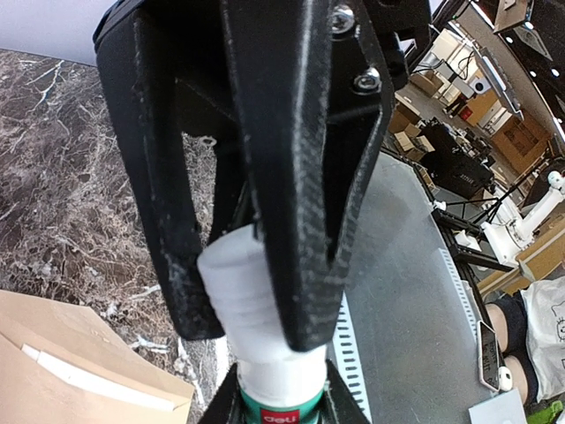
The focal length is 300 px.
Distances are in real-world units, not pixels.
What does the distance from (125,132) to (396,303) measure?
478 millimetres

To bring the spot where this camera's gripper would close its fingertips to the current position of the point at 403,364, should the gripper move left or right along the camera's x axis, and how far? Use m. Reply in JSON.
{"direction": "right", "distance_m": 0.181}

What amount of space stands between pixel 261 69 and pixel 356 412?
7.6 cm

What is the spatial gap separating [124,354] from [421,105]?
4.457m

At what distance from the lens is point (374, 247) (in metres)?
0.509

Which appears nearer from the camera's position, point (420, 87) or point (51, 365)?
point (51, 365)

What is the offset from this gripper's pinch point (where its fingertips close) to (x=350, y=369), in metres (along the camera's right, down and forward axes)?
(0.091, 0.139, 0.240)

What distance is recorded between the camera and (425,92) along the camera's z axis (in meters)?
4.492

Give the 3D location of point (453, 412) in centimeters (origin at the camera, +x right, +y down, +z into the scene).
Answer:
(28.0, 31.2, 34.6)

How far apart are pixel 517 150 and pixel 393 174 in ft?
16.997

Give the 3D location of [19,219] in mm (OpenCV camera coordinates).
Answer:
(-281, 7, 252)

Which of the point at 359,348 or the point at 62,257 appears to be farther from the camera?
the point at 359,348

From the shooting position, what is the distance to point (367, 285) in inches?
17.35

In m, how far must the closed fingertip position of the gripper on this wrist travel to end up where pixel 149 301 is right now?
0.231

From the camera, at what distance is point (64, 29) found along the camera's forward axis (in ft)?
1.486

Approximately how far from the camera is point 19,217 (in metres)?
0.253

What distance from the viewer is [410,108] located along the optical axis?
10.743 feet

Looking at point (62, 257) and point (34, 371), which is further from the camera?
point (62, 257)

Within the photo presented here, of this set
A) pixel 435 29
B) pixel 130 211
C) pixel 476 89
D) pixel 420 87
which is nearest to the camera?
pixel 130 211

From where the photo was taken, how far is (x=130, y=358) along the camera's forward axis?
212 millimetres

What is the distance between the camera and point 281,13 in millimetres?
40

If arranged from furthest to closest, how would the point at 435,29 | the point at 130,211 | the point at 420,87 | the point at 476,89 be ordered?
the point at 420,87 > the point at 476,89 > the point at 435,29 > the point at 130,211

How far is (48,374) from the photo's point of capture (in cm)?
18.2

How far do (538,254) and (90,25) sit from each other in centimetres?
265.4

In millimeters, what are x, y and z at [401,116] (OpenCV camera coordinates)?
(1521, -1170, 3313)

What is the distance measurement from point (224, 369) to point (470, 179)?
3.772 metres

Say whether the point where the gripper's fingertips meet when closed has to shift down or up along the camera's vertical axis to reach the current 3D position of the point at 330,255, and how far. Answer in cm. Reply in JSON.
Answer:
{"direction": "up", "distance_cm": 4.6}
